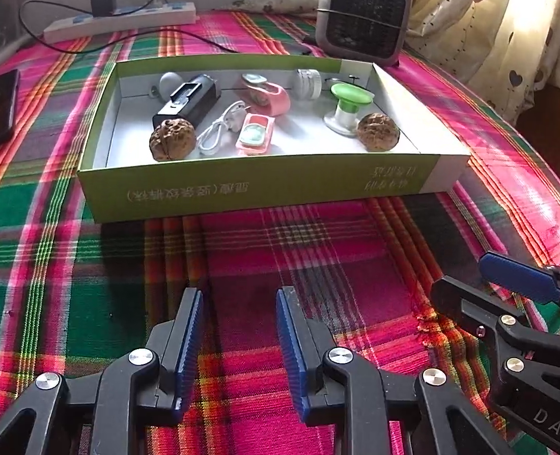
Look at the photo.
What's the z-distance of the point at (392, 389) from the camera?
7 centimeters
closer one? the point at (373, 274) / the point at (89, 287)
the point at (89, 287)
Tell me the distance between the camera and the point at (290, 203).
17 centimeters
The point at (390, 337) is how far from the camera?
13 centimeters
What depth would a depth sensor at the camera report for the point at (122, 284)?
13 centimeters
